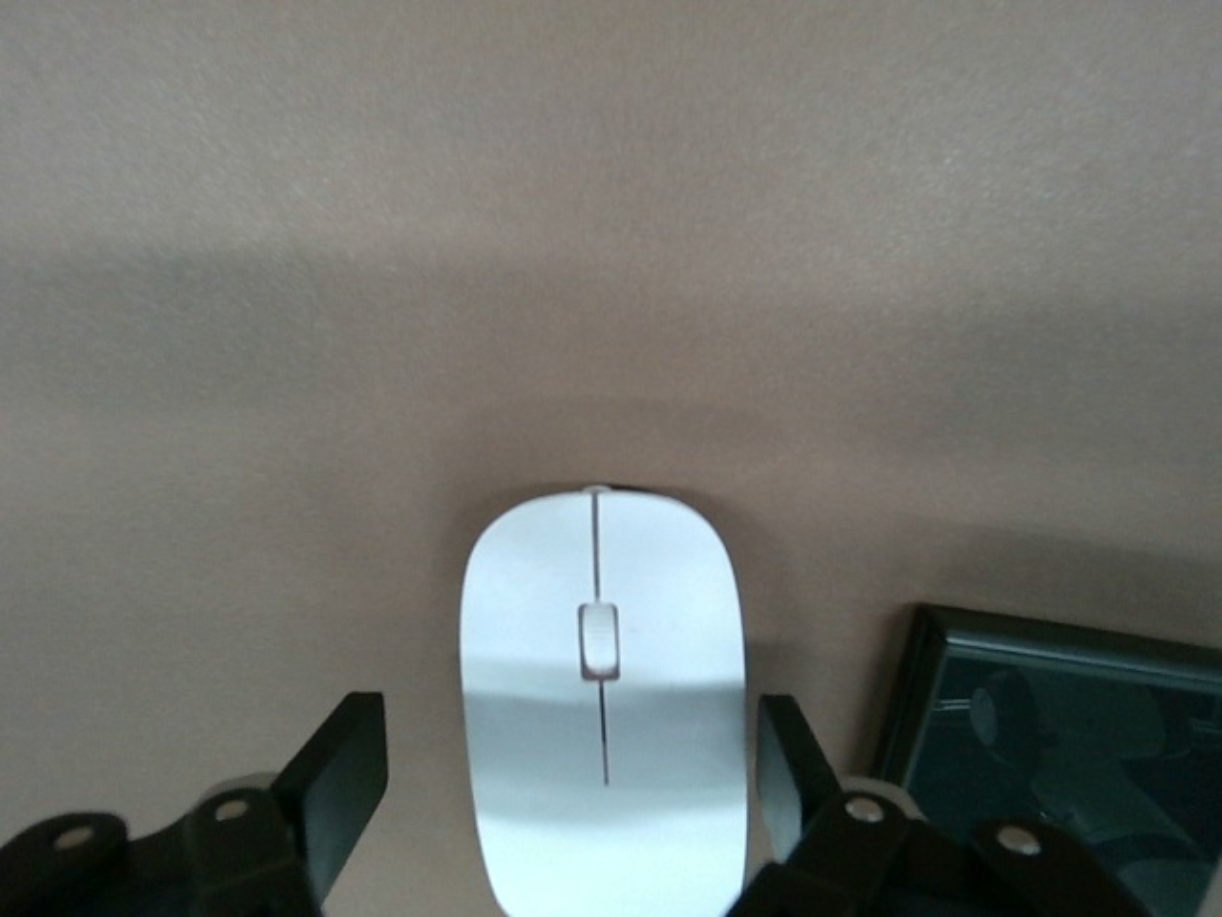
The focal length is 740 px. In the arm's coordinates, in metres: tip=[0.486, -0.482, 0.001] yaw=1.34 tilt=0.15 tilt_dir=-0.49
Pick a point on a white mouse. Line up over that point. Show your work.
White mouse: at (604, 669)
Going straight down, the gripper lands at: (570, 746)
Gap right in the image ≈ 0.009 m
Gap up in the image ≈ 0.027 m
Image right, in the arm's axes = (cos(yaw), sin(yaw)) = (cos(1.34), sin(1.34)) = (0.229, 0.973)
Image up, in the arm's axes = (-sin(yaw), cos(yaw)) = (-0.973, 0.229)
Move = gap right × image right + gap up × image up = 0.009 × (0.229, 0.973) + 0.027 × (-0.973, 0.229) = (-0.024, 0.015) m
Target = tip + move = (0.486, -0.482) + (-0.024, 0.015) = (0.462, -0.467) m
Length of the move = √((-0.024)² + 0.015²) = 0.028 m
Already lined up (within 0.02 m)? 0.028 ≥ 0.02, so no
